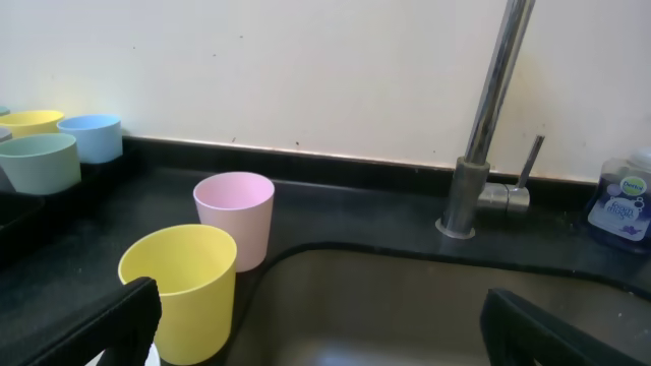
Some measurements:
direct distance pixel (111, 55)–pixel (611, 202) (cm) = 71
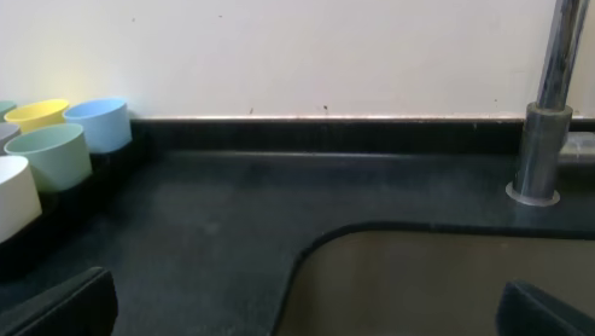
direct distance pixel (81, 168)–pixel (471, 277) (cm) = 40
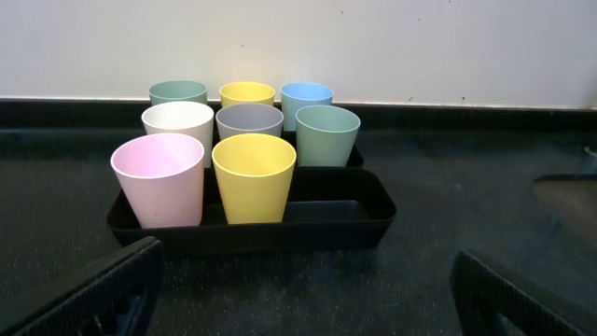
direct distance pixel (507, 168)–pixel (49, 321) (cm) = 58
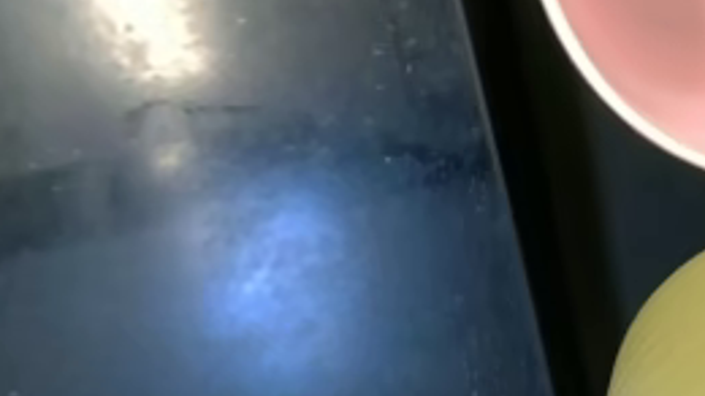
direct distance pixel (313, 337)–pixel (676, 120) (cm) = 12
